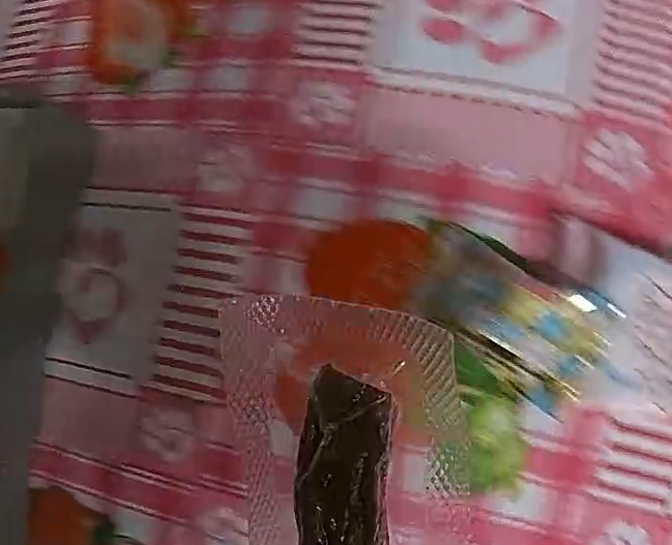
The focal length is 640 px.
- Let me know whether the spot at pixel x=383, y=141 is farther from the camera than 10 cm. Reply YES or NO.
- YES
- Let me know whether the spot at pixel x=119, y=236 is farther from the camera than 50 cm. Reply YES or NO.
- NO
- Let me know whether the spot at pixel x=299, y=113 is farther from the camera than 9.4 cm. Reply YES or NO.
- YES
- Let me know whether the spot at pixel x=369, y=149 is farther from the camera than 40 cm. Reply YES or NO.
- NO
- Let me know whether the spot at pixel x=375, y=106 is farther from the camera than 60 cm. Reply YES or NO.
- NO
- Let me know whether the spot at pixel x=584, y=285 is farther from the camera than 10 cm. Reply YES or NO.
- YES
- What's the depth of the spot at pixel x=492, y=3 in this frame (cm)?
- about 22.4 cm
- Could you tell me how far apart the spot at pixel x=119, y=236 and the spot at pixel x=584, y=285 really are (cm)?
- about 17.0 cm
